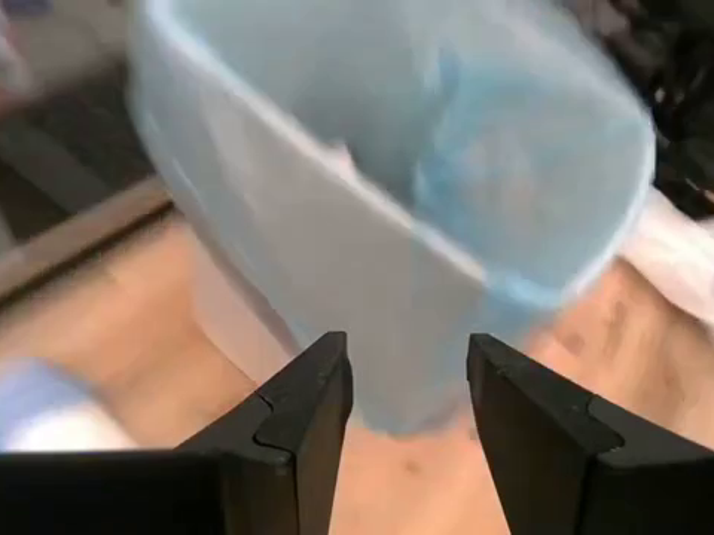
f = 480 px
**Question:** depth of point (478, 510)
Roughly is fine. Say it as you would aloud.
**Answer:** forty centimetres

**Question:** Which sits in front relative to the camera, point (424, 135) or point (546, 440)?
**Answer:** point (546, 440)

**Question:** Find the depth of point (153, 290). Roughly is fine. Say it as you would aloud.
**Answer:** forty-one centimetres

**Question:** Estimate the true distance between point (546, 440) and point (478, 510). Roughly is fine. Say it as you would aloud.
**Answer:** thirty-nine centimetres

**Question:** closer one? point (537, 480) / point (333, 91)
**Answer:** point (537, 480)

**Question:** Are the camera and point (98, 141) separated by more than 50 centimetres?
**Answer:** yes

